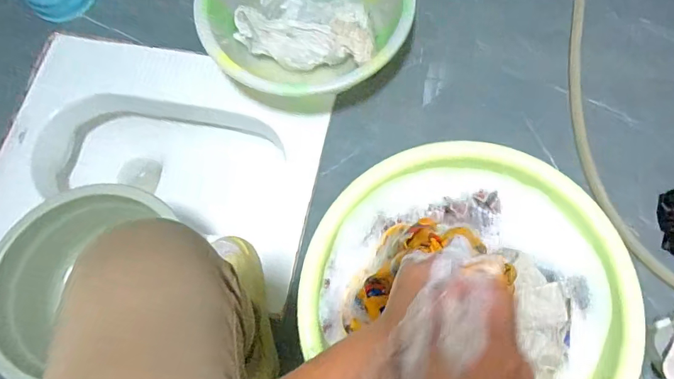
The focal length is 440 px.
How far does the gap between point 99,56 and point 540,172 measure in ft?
2.988

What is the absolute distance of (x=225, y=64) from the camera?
0.744m

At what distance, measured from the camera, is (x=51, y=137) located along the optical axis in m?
0.894

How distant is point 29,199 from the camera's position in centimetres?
87.2

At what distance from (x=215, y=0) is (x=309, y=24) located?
0.165 metres

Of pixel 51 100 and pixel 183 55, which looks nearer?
pixel 51 100

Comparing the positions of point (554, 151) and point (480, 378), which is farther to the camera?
point (554, 151)

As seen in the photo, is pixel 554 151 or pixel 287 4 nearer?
pixel 554 151

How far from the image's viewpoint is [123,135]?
3.545 feet

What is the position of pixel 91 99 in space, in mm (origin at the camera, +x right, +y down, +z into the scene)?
(-502, -187, 978)

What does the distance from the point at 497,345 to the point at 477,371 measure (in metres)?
0.020

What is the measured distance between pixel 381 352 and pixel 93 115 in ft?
3.030

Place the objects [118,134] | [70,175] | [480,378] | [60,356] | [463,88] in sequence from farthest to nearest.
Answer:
[118,134], [70,175], [463,88], [60,356], [480,378]

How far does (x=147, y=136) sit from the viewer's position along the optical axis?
1143 millimetres

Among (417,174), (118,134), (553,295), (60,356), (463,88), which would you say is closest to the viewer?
(60,356)

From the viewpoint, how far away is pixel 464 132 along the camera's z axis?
30.41 inches

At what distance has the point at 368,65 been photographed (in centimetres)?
73.5

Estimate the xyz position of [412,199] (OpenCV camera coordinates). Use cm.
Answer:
(10.6, 1.4, 59.5)

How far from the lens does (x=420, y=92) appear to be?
2.657 ft

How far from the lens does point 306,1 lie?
83.3 cm

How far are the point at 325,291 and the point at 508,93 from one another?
0.524m

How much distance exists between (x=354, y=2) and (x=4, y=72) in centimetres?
81.3

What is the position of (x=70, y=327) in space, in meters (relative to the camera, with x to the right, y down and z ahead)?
(-0.160, 0.085, 0.289)
